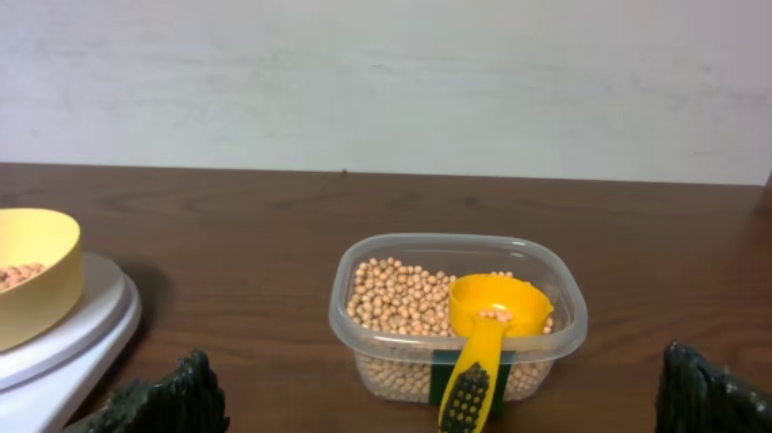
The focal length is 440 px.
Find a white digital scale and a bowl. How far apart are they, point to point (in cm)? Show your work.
White digital scale: pixel (52, 367), depth ≈ 26.5 cm
Bowl: pixel (41, 232), depth ≈ 30.8 cm
Offset across the image ≈ 9.5 cm
Depth offset = 30.8 − 26.5 = 4.3 cm
Straight-line distance = √(offset across the image² + depth offset²) = √(9.5² + 4.3²) = 10.4 cm
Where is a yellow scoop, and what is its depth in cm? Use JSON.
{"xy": [482, 291], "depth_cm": 30.6}
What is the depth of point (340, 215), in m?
0.51
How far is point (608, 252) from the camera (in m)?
0.48
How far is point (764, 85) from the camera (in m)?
0.60
